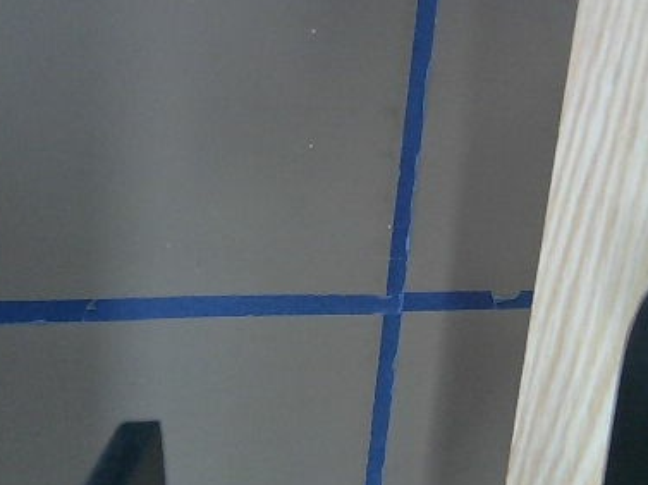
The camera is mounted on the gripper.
In this image, the depth of the point at 428,219 is roughly 38 cm.
Relative to the camera, the point at 380,49 sits at a depth of 35 cm.
The z-distance from the camera to the point at 519,362 is 42 cm.
Between the point at 6,165 and the point at 311,279, the one that lies farther from the camera is the point at 311,279.
The scene depth at the point at 489,54 is 37 cm.
The point at 57,227 sits 33 cm from the camera.
distance from the point at 57,227 to the point at 6,165 is roughly 3 cm
